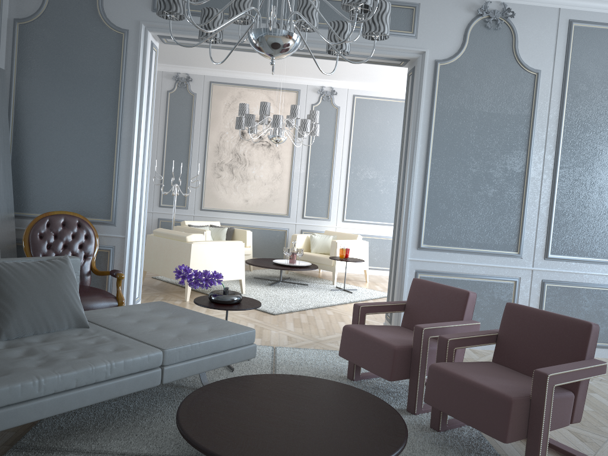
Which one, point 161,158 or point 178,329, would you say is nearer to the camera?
point 178,329

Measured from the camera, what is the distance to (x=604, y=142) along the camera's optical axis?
4069mm

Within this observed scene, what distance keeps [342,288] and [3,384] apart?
4.78 meters

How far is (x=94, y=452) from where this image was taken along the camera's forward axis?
2.06 m

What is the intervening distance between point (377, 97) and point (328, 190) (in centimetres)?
151

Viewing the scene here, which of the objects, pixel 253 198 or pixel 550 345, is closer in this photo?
pixel 550 345

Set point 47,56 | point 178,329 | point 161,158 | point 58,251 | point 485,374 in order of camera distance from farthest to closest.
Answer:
point 161,158 > point 47,56 > point 58,251 > point 178,329 > point 485,374

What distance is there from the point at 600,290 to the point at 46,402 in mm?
3952

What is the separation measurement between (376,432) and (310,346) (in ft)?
6.19

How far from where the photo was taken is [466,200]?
13.3 ft

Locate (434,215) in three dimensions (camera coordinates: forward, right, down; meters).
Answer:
(4.03, 1.00, -0.02)

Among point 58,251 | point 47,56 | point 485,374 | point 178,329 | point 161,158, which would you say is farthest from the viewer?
point 161,158

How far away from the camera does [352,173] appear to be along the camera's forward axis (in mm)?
7639

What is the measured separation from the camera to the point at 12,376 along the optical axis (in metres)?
1.83

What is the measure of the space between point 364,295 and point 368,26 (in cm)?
410

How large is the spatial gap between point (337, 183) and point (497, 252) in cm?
380

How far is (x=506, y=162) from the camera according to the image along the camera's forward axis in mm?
4039

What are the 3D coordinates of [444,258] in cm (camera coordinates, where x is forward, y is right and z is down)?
(405, 108, 31)

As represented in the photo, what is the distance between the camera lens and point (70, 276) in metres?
2.51

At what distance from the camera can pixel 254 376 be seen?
7.89 ft

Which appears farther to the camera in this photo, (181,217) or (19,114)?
(181,217)

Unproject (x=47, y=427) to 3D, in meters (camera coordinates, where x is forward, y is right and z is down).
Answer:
(2.24, -1.09, 0.89)

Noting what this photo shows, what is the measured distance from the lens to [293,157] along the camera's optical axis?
298 inches
